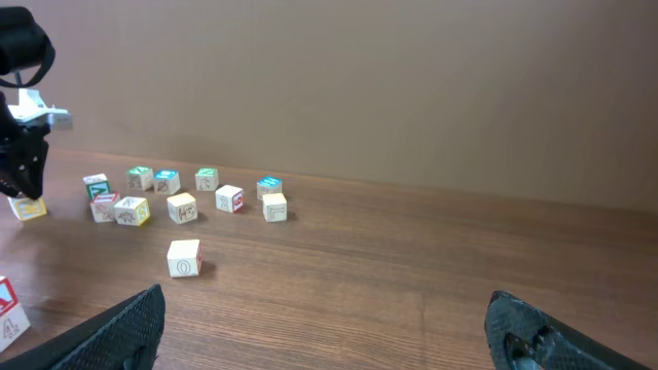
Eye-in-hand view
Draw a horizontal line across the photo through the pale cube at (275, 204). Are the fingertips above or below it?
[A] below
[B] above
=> [A]
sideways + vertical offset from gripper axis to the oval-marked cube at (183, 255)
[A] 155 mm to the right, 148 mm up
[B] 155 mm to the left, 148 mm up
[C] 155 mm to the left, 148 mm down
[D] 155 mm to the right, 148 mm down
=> [C]
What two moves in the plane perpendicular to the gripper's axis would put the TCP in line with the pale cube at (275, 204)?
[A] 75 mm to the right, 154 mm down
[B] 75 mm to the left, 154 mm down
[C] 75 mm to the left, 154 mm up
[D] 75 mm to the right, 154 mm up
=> [B]
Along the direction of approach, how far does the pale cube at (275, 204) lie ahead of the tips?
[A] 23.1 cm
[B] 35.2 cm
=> [B]
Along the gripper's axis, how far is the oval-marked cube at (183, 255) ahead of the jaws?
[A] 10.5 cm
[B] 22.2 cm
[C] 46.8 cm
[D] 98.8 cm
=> [B]
